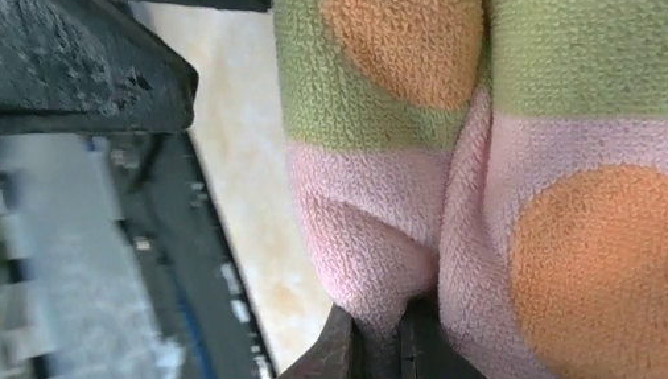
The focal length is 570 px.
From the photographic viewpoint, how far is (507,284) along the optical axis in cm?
11.1

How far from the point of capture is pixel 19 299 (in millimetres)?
724

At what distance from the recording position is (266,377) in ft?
0.842

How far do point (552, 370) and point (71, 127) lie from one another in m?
0.100

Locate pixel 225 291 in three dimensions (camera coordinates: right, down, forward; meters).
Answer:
(-0.051, 0.049, 0.278)

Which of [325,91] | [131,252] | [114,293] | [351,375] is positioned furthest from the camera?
[114,293]

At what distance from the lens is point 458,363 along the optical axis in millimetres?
93

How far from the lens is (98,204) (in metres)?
0.421

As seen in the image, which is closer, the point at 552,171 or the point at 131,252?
the point at 552,171

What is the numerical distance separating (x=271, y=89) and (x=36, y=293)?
571 mm

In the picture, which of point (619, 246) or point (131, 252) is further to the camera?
point (131, 252)

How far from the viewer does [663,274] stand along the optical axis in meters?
0.091

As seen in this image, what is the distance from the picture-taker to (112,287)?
421 millimetres

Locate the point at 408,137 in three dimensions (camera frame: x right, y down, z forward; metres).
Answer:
(0.015, -0.010, 0.114)

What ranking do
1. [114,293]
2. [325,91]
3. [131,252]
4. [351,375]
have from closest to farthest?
[351,375]
[325,91]
[131,252]
[114,293]

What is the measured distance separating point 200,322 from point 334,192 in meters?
0.217

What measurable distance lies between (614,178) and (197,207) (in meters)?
0.226

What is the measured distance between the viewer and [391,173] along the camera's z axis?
11.3 cm

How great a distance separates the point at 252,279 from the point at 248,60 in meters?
0.093

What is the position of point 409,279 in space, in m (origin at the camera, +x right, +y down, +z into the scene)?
(0.016, 0.019, 0.118)

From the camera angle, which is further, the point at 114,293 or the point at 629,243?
the point at 114,293

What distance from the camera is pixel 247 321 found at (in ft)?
0.866
